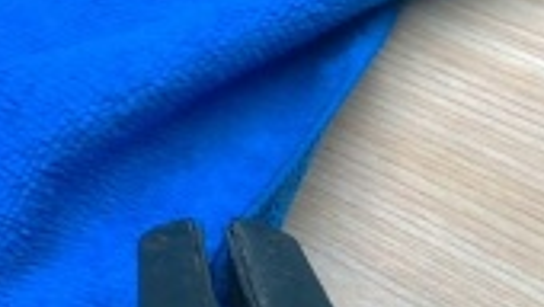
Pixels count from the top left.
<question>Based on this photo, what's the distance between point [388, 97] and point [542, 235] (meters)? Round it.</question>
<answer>0.04 meters</answer>
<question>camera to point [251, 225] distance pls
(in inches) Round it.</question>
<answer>4 inches</answer>
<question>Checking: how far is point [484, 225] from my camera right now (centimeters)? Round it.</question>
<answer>15 centimeters</answer>
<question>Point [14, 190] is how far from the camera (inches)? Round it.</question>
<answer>5 inches</answer>
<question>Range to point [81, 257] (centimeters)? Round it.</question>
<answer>13 centimeters</answer>
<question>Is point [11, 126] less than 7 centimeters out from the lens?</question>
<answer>no</answer>
